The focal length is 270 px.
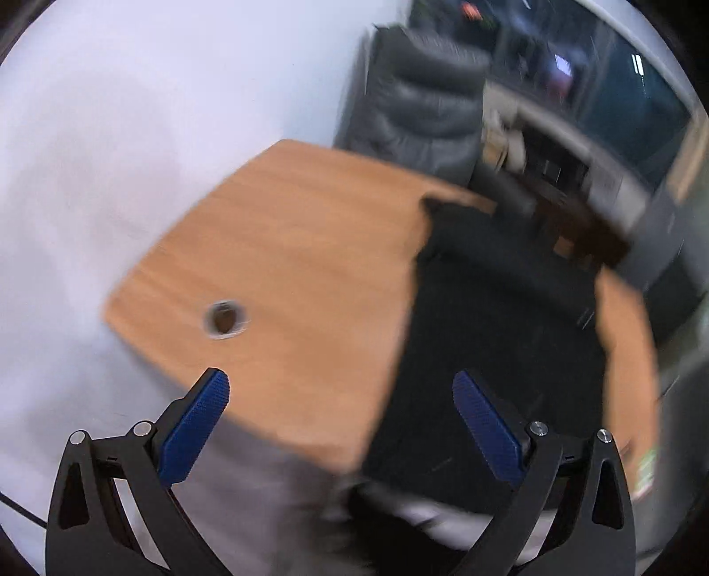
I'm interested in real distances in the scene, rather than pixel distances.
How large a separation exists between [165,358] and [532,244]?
841 mm

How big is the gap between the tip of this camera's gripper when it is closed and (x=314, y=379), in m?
0.250

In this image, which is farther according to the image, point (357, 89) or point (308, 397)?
point (357, 89)

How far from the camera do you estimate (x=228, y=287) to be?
1.420 feet

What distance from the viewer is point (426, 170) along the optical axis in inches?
43.80

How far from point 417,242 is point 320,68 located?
653mm

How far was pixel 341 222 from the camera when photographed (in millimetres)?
554

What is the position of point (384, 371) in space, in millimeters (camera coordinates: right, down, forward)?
(59, 113, 382)

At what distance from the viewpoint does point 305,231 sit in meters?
0.528

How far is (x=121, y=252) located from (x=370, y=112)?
1.061 m

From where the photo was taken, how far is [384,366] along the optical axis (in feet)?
1.265

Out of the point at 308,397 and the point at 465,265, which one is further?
the point at 465,265

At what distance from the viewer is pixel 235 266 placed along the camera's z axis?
0.460m

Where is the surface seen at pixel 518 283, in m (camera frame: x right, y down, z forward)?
(0.380, -0.019, 0.509)

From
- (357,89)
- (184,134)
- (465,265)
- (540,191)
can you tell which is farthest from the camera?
(540,191)

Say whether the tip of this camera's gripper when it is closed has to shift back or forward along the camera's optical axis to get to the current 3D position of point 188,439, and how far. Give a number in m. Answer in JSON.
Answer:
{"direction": "back", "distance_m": 0.062}

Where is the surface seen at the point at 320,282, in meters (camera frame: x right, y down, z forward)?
(-0.038, -0.017, 0.461)

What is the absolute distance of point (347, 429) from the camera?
1.073ft

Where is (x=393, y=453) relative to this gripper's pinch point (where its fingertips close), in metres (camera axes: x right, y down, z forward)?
(0.066, 0.176, 0.181)

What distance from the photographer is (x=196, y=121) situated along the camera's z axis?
0.385 meters

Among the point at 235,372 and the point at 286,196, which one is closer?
the point at 235,372

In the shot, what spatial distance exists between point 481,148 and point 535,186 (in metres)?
0.421

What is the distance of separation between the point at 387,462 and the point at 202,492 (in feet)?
2.916

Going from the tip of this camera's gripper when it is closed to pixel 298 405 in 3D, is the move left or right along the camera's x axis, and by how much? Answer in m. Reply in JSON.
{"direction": "left", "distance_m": 0.059}

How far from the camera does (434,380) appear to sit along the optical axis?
37.7 centimetres

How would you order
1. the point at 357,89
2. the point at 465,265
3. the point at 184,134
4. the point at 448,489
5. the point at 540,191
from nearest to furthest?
1. the point at 448,489
2. the point at 184,134
3. the point at 465,265
4. the point at 357,89
5. the point at 540,191

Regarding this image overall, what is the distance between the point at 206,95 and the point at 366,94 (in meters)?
0.850
